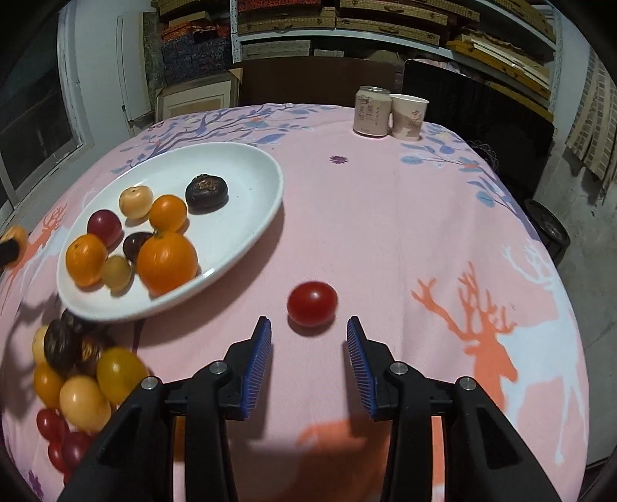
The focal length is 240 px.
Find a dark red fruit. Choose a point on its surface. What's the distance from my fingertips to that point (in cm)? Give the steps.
Where the fingertips would meet: pixel (312, 328), depth: about 12.9 cm
Dark red fruit: pixel (311, 304), depth: about 12.6 cm
Forward = object depth - fingertip depth = 12.6 - 12.9 = -0.3 cm
Right of the fingertips: about 0.0 cm
Down from the fingertips: about -1.5 cm
Total distance = sqrt(forward^2 + right^2 + down^2) = sqrt((-0.3)^2 + 0.0^2 + (-1.5)^2) = 1.5 cm
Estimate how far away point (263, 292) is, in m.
0.16
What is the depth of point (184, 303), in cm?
15.5
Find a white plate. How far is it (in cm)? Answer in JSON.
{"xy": [221, 236], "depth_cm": 19.0}
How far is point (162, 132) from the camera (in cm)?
44.0
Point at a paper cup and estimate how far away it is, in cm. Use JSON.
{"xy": [408, 109], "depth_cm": 32.3}
